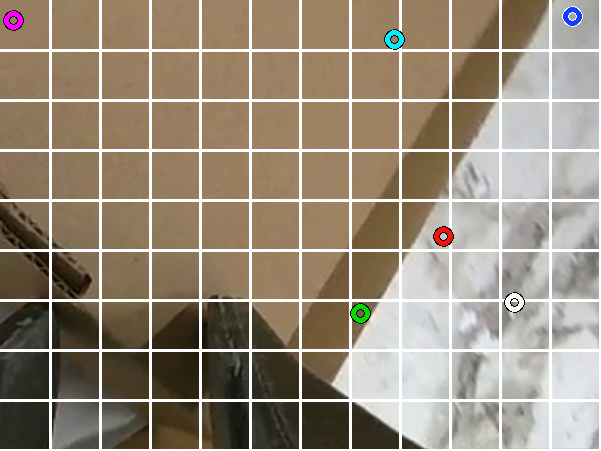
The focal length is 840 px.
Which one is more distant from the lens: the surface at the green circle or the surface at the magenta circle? the surface at the green circle
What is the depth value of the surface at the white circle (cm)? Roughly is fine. 26 cm
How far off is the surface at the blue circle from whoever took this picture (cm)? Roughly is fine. 29 cm
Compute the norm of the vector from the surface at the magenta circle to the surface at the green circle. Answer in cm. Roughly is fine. 10 cm
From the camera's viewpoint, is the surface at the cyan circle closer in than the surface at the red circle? yes
